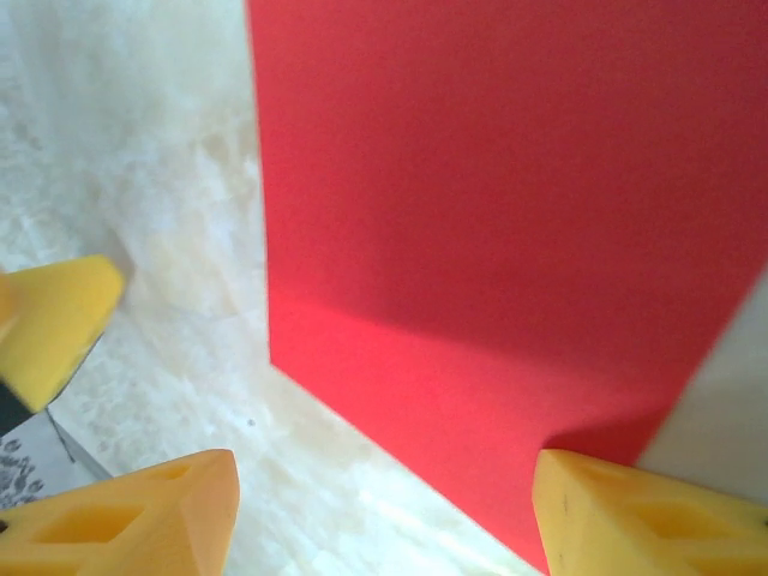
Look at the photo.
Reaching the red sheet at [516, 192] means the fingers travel 2.0 centimetres to the right, 5.4 centimetres up and 0.5 centimetres forward.
